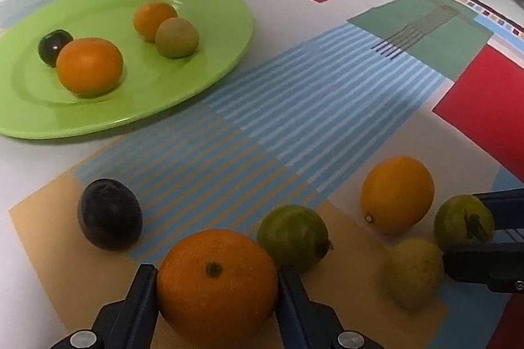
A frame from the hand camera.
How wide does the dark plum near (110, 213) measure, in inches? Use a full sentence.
Width-wise, the dark plum near (110, 213) comes in at 1.1 inches.
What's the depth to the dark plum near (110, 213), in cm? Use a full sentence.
The dark plum near (110, 213) lies at roughly 13.4 centimetres from the camera.
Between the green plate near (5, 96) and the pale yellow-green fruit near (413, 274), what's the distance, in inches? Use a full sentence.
The distance separating the green plate near (5, 96) and the pale yellow-green fruit near (413, 274) is roughly 9.9 inches.
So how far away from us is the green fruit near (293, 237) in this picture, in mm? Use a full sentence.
Along the camera's viewing axis, the green fruit near (293, 237) is 123 millimetres out.
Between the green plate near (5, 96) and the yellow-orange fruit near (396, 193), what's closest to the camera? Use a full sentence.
Comparing the green plate near (5, 96) and the yellow-orange fruit near (396, 193), the smaller distance from the camera belongs to the yellow-orange fruit.
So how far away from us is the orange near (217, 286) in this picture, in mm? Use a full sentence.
The distance from the camera to the orange near (217, 286) is 98 millimetres.
